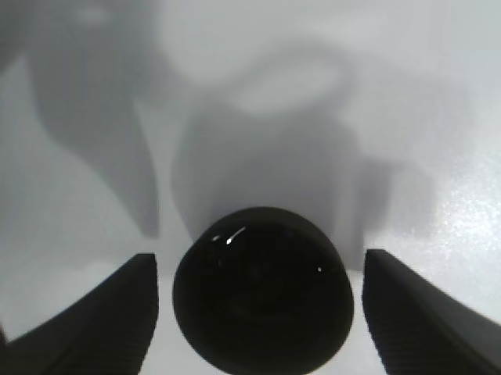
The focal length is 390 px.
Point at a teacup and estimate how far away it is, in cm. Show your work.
Position in the image: (261, 301)
Opposite edges: (173, 291), (351, 291)
Apparent size = 351 - 173 = 178 px
True size ≈ 5.0 cm
Distance from the camera = focal length * true size / apparent size = 390 * 5.0 / 178 = 11.0 cm
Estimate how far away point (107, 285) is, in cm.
9.5
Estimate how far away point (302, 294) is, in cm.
11.1
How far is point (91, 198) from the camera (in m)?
0.14
